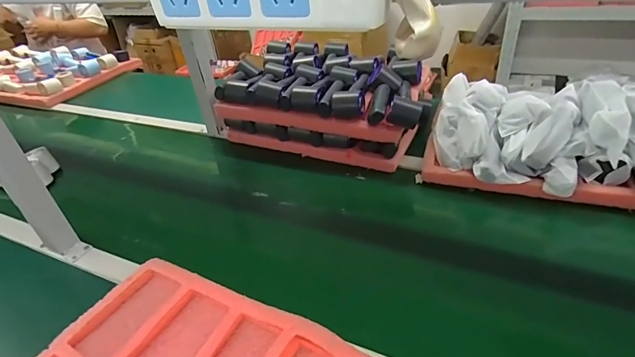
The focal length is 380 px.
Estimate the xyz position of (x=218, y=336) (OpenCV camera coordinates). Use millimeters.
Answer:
(-128, 203, 485)

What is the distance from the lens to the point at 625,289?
49.9 centimetres

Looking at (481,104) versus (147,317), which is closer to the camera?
(147,317)

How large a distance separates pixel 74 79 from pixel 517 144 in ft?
4.792

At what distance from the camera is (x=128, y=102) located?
5.077 feet

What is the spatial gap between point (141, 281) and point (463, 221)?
1.951ft

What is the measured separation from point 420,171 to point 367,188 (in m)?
0.124

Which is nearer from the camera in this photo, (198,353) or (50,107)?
(198,353)

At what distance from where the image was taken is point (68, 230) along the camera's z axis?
0.662 m

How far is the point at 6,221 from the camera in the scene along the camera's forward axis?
0.770 metres

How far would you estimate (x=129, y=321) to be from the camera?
0.526 meters

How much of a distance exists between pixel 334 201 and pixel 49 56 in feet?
5.043

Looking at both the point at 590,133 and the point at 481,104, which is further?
the point at 481,104

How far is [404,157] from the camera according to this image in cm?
78.4

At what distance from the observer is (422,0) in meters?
0.204

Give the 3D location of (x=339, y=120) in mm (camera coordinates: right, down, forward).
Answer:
(45, -119, 773)

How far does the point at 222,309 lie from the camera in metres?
0.513

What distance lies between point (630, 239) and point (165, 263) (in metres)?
0.747

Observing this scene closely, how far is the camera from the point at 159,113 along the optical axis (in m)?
1.627

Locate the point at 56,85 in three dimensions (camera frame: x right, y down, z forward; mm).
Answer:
(-907, -324, 1314)

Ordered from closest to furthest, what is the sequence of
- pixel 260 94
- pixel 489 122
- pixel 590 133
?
pixel 590 133, pixel 489 122, pixel 260 94

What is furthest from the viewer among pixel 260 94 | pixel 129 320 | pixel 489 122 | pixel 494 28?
pixel 494 28

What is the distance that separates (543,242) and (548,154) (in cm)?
17.2
